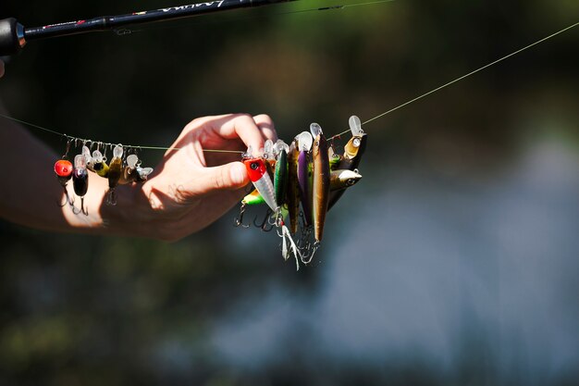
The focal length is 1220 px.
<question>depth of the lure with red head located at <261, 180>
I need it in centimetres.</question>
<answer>108.0 cm</answer>
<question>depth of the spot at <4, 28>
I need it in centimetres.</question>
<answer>109.2 cm</answer>
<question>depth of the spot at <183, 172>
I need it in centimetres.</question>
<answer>117.8 cm</answer>
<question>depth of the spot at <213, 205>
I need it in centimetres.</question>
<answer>127.0 cm</answer>
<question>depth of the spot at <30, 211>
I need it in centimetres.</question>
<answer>136.1 cm</answer>
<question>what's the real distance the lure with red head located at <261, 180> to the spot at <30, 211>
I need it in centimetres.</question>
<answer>38.6 cm</answer>
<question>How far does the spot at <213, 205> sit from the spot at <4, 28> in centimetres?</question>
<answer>29.7 cm</answer>
